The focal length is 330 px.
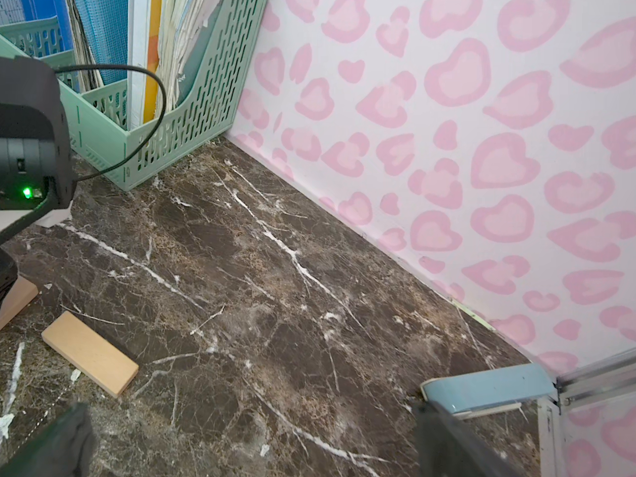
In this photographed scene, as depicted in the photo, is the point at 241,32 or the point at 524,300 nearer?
the point at 241,32

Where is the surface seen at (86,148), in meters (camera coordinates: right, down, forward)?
(-0.308, -0.112, 0.389)

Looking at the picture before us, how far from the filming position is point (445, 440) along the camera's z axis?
3.57 inches

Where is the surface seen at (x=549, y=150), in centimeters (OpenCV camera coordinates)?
(26.8, -9.9, 45.6)

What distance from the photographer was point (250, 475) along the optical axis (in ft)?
0.98

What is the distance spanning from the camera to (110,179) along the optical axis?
0.40 metres

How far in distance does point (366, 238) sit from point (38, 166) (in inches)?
19.90

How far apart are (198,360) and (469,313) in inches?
16.91

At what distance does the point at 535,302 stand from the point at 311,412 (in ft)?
1.27

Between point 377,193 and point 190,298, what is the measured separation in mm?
339

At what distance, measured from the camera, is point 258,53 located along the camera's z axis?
0.51 metres

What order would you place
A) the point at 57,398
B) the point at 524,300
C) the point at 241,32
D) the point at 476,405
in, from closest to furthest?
the point at 57,398
the point at 476,405
the point at 241,32
the point at 524,300

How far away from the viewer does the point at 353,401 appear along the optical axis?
0.39 metres

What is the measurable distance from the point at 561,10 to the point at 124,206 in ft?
1.73

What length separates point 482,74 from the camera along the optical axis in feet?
1.44

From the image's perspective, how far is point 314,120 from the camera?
1.765 feet

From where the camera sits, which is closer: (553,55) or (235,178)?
(553,55)

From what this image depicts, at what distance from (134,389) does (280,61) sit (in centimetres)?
46.3

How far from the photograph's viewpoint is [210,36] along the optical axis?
396 millimetres

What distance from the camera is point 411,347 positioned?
1.567 ft

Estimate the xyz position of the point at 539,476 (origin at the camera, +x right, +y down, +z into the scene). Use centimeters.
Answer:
(25.2, 26.0, 45.2)

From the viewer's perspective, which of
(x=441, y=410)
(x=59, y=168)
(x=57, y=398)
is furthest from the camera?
(x=57, y=398)

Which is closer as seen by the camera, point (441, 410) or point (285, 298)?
point (441, 410)
